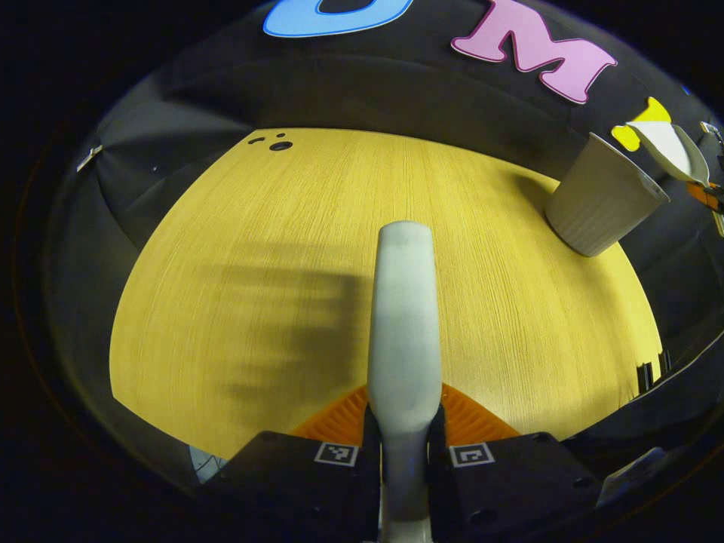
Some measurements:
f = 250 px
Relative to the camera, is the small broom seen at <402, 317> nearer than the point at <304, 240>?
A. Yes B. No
A.
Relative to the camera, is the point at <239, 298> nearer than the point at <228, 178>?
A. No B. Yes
B.
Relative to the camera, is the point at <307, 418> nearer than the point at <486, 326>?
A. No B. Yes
B.
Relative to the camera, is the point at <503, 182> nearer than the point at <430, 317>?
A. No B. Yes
A.
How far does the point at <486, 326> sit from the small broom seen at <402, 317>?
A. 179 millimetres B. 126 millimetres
A.
